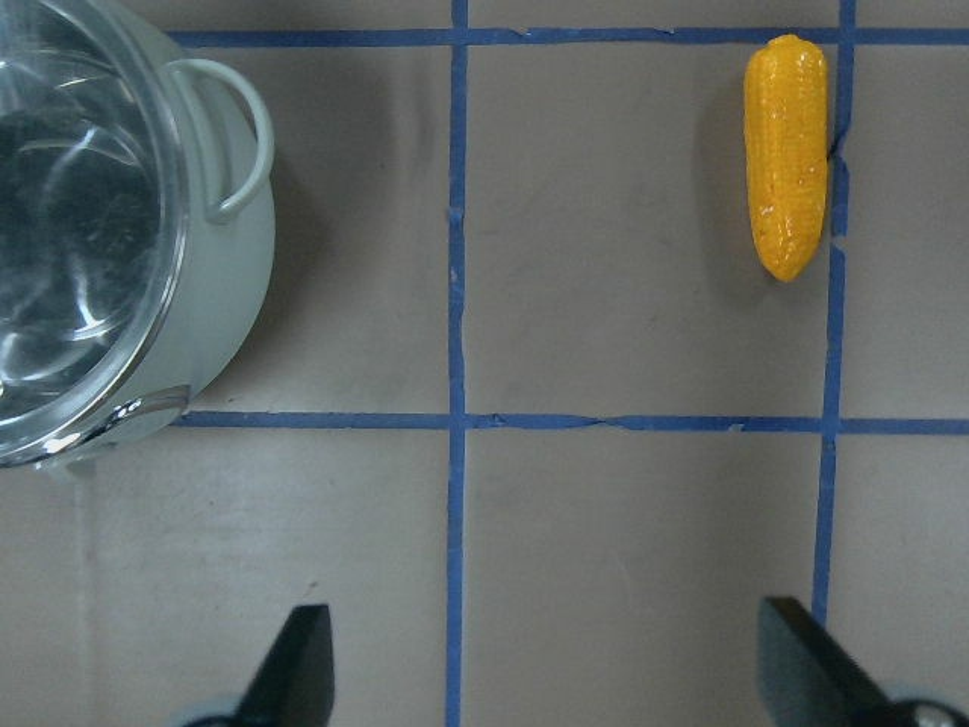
In the wrist camera image, does the corn need to be moved right or left to be at the pot located at column 140, row 223?
left
In the wrist camera image, which vertical direction is the pot located at column 140, row 223 from the corn? Reply with down or up.
down
